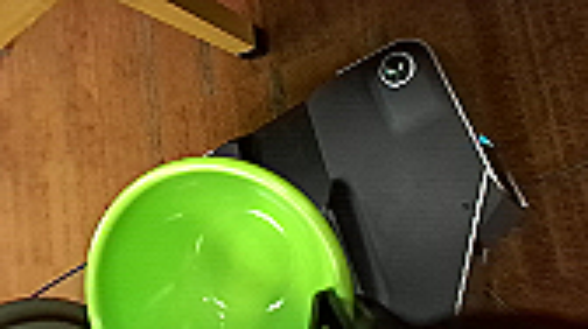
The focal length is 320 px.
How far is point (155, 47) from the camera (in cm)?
125.0
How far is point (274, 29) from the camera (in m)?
0.95
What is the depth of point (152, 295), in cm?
15.5
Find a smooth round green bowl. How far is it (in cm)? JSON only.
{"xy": [215, 257], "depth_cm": 16.7}
